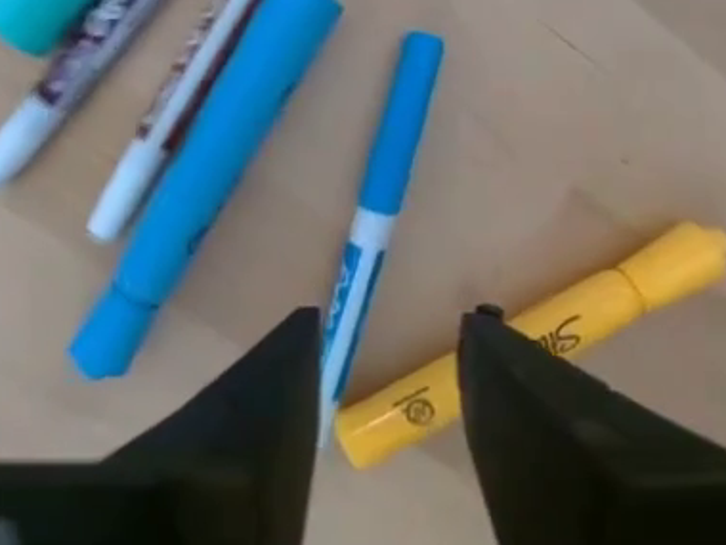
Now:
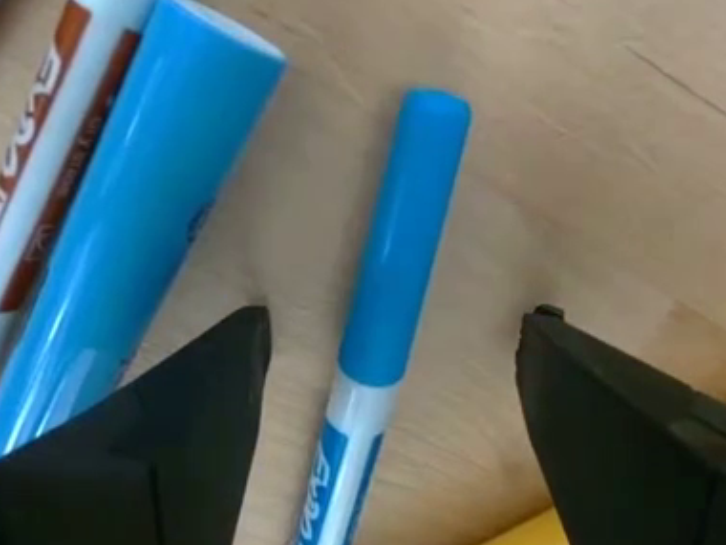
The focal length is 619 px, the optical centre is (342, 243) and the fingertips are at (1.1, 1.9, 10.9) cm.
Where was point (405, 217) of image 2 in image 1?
[403, 105]
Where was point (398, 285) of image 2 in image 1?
[397, 147]
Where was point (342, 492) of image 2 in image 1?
[352, 288]
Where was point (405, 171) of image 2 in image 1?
[404, 77]
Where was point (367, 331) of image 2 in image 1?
[378, 178]
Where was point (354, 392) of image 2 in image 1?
[368, 218]
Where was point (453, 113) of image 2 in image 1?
[433, 47]
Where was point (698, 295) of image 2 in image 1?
[586, 182]
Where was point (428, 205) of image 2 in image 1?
[417, 100]
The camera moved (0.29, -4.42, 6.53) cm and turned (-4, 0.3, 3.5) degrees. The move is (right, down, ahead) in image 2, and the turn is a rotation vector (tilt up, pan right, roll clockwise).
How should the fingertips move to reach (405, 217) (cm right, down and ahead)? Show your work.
Match in image 1: (403, 105)
Lens distortion: small
Without the rotation = (403, 105) rotated by (4, -0.3, -3.5) degrees = (391, 55)
Disparity in y = 55 - 217 = -162 px
Pixels from centre = 55 - 243 = -188 px
Depth = (focal length × move down - pixels from centre × move ahead) / disparity = (619 × (-4.42) - (-188) × 6.53) / (-162) = (-2735.98 - (-1227.64)) / (-162) = -1508.34 / (-162) = 9.3 cm
Right of the camera = (x - centre x) × depth / focal length = (405 - 342) × 9.3 / 619 = 0.9 cm
Down from the camera = (y - centre y) × depth / focal length = (217 - 243) × 9.3 / 619 = -0.4 cm
From the fingertips = (right, down, depth) - fingertips = (0.9, -0.4, 9.3) - (1.1, 1.9, 10.9) = (-0.2, -2.3, -1.6) cm
Would the fingertips close on that exact spot? no
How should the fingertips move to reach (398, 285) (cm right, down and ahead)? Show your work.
Match in image 1: (397, 147)
Lens distortion: small
Without the rotation = (397, 147) rotated by (4, -0.3, -3.5) degrees = (387, 99)
Disparity in y = 99 - 285 = -186 px
Pixels from centre = 99 - 243 = -144 px
Depth = (focal length × move down - pixels from centre × move ahead) / disparity = (619 × (-4.42) - (-144) × 6.53) / (-186) = (-2735.98 - (-940.32)) / (-186) = -1795.66 / (-186) = 9.7 cm
Right of the camera = (x - centre x) × depth / focal length = (398 - 342) × 9.7 / 619 = 0.9 cm
Down from the camera = (y - centre y) × depth / focal length = (285 - 243) × 9.7 / 619 = 0.7 cm
From the fingertips = (right, down, depth) - fingertips = (0.9, 0.7, 9.7) - (1.1, 1.9, 10.9) = (-0.2, -1.2, -1.2) cm
Would the fingertips close on that exact spot? maybe
